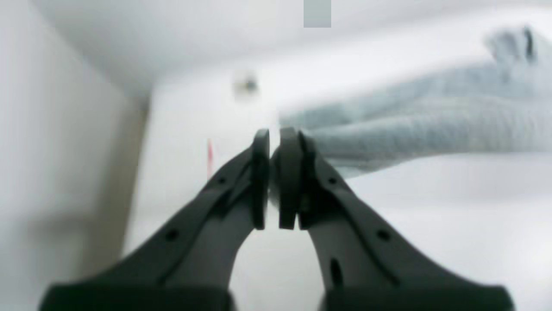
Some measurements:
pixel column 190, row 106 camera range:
21.3 inches
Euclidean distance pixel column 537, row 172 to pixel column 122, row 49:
33.1 inches
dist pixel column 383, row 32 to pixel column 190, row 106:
18.3 inches
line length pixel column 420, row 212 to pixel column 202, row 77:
21.3 inches
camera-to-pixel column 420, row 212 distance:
13.1 inches
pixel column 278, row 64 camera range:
21.4 inches
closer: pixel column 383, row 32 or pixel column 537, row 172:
pixel column 537, row 172
